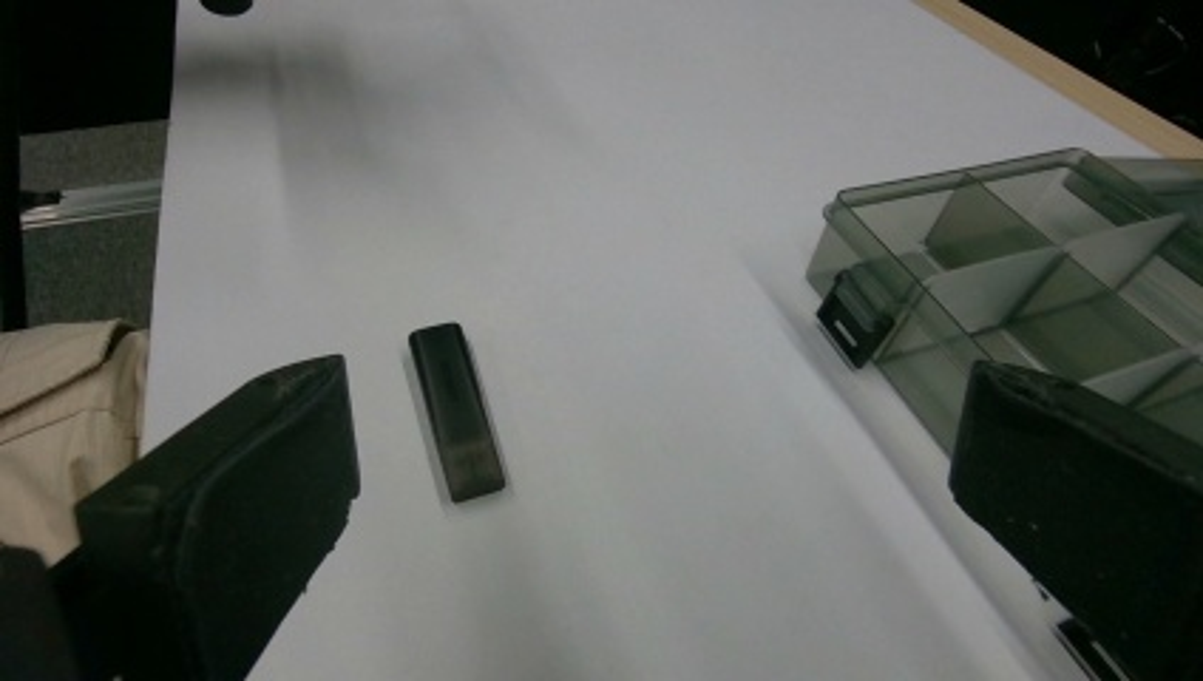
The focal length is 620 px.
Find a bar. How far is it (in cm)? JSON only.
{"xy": [458, 412], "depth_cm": 19.1}
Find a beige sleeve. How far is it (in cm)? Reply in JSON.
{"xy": [58, 412], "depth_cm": 25.3}
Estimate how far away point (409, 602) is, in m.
0.16
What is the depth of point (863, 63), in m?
0.39
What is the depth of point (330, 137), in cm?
29.3
